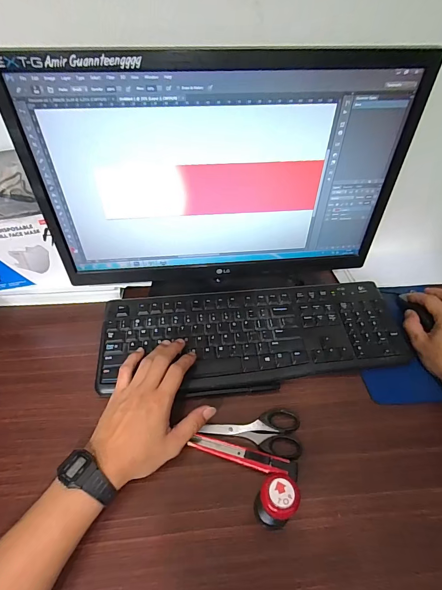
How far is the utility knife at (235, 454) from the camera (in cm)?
37.0
